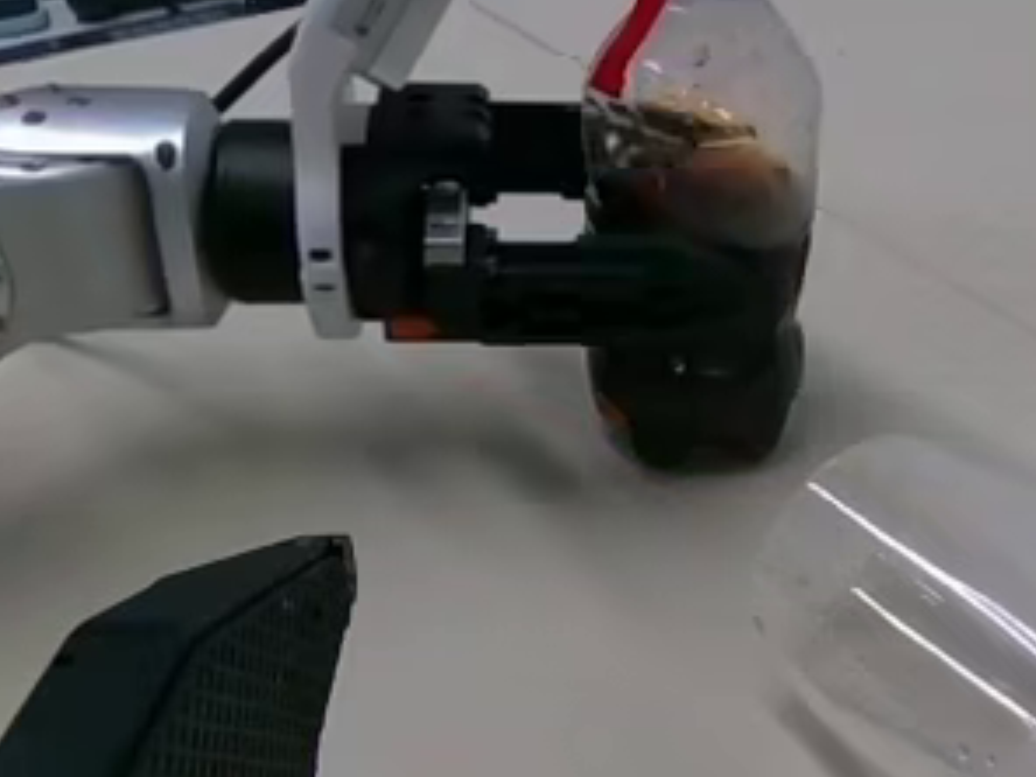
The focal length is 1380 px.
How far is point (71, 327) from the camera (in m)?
0.350
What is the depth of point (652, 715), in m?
0.314
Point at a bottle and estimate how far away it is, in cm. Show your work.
Position in the image: (705, 82)
Opposite edges: (586, 154), (813, 154)
Apparent size = 813 − 586 = 227 px
True size ≈ 5.9 cm
Distance from the camera = focal length × true size / apparent size = 1380 × 5.9 / 227 = 35.9 cm
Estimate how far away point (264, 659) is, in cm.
8.3
